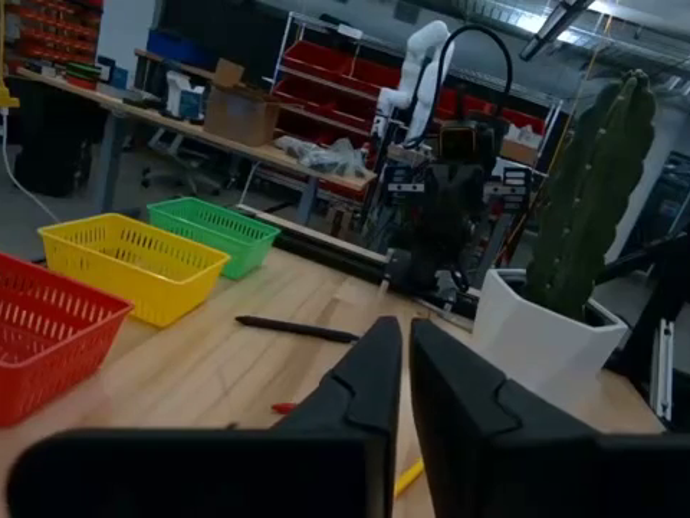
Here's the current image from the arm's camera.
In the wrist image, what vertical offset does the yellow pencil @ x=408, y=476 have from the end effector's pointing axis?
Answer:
22.6 cm down
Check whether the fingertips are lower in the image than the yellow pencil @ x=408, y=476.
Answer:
no
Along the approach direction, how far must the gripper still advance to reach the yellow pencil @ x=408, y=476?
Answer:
18.8 cm
